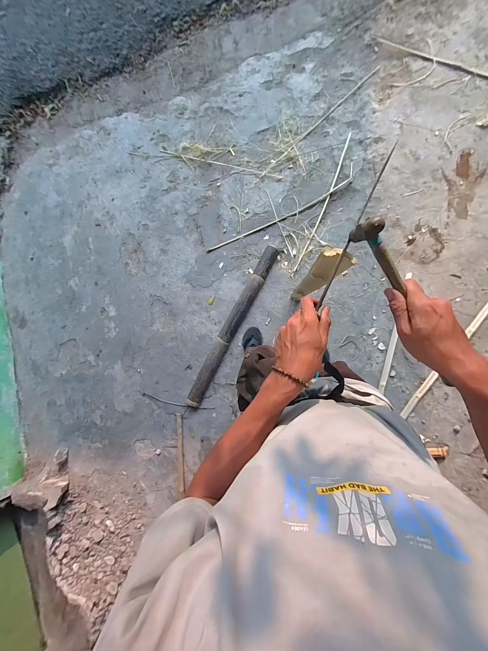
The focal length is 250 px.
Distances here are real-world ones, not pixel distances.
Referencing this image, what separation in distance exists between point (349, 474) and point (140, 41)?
2.80 meters

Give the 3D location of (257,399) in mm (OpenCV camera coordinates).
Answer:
(22, 117, 396)

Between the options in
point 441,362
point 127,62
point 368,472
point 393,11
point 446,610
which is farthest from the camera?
point 127,62

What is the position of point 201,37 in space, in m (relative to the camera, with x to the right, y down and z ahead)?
(-0.299, -2.016, 1.749)

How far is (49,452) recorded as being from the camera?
184.7 centimetres

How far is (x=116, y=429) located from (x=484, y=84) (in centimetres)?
310.3

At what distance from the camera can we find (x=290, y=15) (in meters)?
1.68

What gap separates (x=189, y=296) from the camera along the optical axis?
163.8 cm

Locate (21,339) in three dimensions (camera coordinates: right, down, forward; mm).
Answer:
(-1693, 103, 1894)

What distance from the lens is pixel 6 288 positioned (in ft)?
6.85

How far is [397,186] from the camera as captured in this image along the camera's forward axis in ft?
4.78

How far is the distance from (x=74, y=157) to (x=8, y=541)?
9.362 feet

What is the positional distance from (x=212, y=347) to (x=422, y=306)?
1321 millimetres

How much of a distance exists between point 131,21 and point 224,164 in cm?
128.4

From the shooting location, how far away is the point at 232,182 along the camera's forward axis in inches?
65.04

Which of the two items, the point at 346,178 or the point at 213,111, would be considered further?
the point at 213,111

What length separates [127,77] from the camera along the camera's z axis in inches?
73.07

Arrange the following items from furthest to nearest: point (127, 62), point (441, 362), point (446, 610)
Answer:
point (127, 62) > point (441, 362) > point (446, 610)

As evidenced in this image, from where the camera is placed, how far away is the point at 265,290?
154.4 cm

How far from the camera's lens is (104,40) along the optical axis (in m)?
1.81

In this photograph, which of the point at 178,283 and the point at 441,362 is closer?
the point at 441,362

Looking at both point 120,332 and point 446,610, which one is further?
point 120,332

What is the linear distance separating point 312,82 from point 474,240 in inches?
55.12
